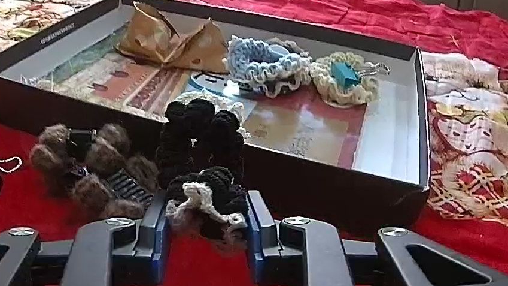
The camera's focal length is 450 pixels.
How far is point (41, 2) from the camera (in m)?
0.57
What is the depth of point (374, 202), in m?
0.22
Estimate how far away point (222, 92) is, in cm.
35.9
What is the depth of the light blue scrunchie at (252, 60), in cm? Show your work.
Physical size ≈ 6.3 cm
Edges: (227, 57), (306, 68)
Apparent size = √((306 − 227)² + (68 − 57)²) = 80 px
Depth = focal length × physical size ÷ apparent size = 450 × 6.3 ÷ 80 = 35.4 cm
